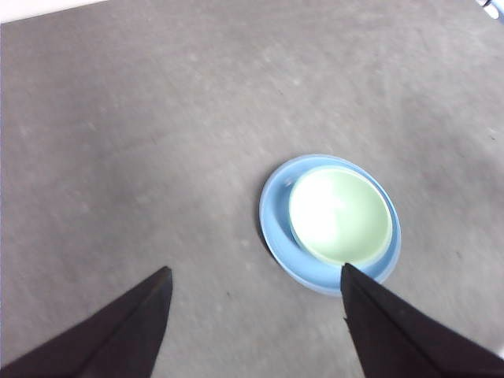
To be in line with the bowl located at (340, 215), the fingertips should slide 119 mm right.
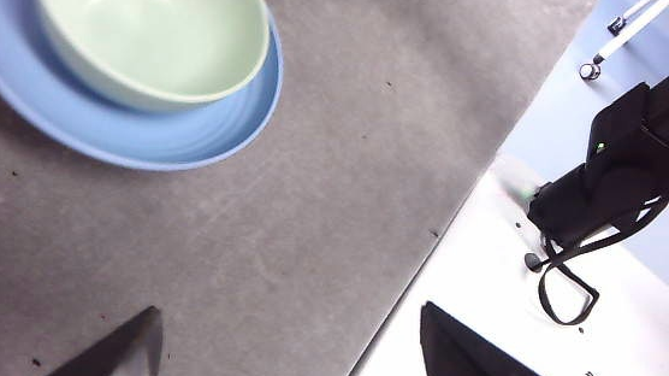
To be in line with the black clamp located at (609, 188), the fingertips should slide 259 mm right.
